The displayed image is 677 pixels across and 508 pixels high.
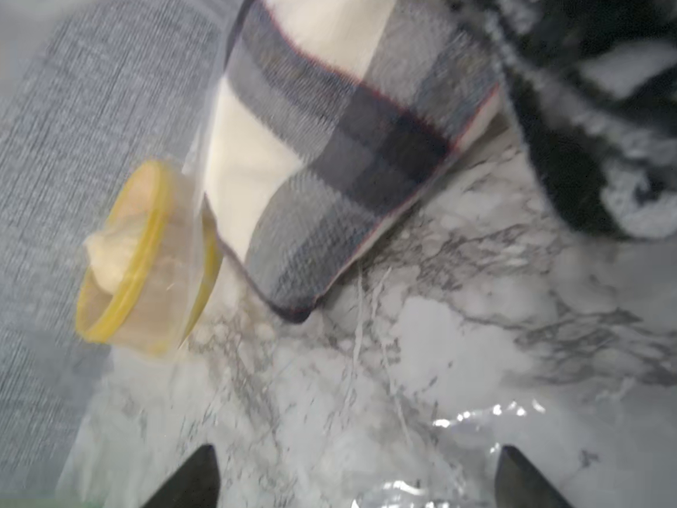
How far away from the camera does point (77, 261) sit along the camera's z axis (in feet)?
1.727

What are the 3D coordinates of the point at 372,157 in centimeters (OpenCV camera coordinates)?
(1.5, -3.8, 16.6)

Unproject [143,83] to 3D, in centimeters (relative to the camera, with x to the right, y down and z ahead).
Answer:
(-26.1, -21.4, 54.7)

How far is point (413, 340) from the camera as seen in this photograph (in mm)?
182

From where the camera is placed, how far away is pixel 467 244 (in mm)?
179

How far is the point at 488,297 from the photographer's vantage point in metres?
0.163

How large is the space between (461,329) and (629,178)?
0.307ft

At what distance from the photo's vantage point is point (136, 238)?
0.327 meters

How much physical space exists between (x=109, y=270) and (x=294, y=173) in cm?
24.4

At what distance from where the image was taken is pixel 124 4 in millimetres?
528

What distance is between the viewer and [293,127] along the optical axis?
0.591ft

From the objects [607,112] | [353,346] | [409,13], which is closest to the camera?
[607,112]

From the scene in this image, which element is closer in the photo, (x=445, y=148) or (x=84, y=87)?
(x=445, y=148)

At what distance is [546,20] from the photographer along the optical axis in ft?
0.308

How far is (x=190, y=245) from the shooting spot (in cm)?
34.0

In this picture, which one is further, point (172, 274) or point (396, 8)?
point (172, 274)

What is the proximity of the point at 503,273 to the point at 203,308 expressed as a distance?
0.267m

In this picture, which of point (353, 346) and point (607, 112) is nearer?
point (607, 112)

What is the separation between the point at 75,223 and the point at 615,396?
0.587 m

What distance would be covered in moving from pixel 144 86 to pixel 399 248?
495 millimetres

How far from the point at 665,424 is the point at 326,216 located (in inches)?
5.43

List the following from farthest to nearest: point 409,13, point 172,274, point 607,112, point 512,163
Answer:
point 172,274 → point 512,163 → point 409,13 → point 607,112

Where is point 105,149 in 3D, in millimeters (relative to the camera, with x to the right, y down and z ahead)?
(-301, -126, 531)
